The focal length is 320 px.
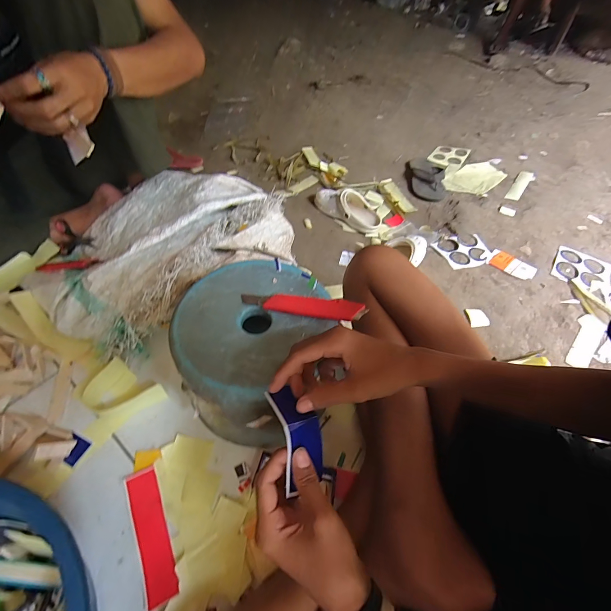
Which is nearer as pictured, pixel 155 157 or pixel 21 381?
pixel 21 381

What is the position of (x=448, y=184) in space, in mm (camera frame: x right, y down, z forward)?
(508, -432, 1150)

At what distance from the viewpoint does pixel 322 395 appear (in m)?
0.323

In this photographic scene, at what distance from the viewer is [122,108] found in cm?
54.8

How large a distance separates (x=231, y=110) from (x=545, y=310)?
4.726 feet

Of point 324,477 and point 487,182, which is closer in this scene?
point 324,477

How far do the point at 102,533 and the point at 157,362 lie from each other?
0.240m

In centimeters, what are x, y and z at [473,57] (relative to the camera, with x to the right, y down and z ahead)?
(99.1, -146.0, 190.4)

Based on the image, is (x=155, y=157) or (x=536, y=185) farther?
(x=536, y=185)

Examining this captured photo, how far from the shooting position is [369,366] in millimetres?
323

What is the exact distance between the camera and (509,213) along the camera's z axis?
3.344 feet

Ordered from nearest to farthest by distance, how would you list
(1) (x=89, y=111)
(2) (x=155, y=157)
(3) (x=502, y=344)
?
(1) (x=89, y=111), (2) (x=155, y=157), (3) (x=502, y=344)

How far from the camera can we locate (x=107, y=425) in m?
0.502

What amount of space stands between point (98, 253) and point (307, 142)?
3.704 ft

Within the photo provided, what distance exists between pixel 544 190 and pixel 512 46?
1494mm

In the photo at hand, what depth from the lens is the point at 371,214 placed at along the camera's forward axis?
39.73 inches

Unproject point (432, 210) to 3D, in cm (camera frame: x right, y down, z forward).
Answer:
(41.7, -31.2, 106.3)

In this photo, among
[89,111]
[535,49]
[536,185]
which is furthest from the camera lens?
[535,49]

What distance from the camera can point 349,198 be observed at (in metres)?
1.046

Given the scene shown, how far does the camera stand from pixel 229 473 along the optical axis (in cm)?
47.4

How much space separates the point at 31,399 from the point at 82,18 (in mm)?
580

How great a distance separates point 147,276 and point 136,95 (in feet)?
0.998

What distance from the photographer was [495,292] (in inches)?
32.66
